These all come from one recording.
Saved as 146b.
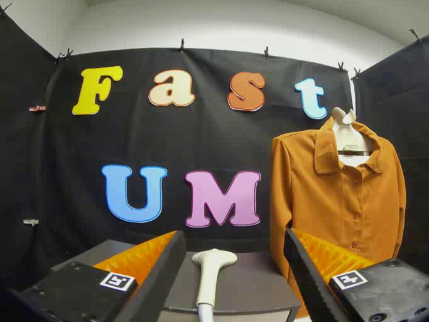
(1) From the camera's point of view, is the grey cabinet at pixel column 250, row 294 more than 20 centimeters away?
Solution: Yes.
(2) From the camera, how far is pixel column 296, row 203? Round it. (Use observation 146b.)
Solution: 42 centimeters.
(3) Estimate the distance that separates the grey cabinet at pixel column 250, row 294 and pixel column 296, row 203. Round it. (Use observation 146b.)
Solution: 25 centimeters.
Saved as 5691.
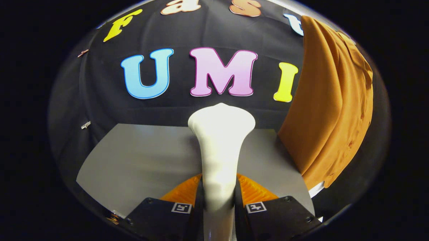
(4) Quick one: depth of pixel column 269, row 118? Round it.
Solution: 78 centimeters.
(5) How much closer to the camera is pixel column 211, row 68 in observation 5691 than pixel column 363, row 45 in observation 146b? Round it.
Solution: 65 centimeters.
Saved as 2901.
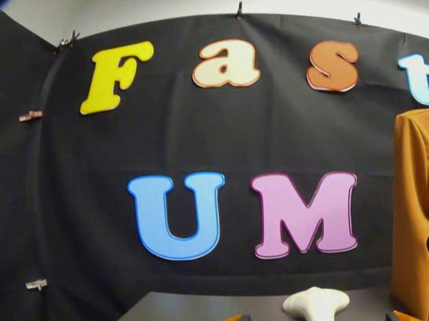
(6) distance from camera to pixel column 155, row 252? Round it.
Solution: 85 centimeters.
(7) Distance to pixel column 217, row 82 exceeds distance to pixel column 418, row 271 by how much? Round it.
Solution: 63 centimeters.
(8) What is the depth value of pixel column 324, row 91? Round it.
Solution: 89 centimeters.
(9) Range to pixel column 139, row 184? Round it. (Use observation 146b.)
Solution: 90 centimeters.
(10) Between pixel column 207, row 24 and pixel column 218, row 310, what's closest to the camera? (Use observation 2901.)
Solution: Pixel column 218, row 310.
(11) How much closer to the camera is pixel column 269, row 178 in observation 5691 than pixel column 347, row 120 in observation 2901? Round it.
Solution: 70 centimeters.
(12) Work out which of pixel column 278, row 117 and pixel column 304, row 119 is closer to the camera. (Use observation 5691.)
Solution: Pixel column 304, row 119.
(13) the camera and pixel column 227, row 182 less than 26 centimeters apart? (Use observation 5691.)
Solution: Yes.
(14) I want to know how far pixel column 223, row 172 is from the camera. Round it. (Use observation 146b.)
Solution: 95 centimeters.
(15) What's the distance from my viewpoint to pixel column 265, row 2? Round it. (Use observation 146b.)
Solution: 116 centimeters.
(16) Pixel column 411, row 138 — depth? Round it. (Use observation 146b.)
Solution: 68 centimeters.
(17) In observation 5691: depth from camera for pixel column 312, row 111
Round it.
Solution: 14 centimeters.
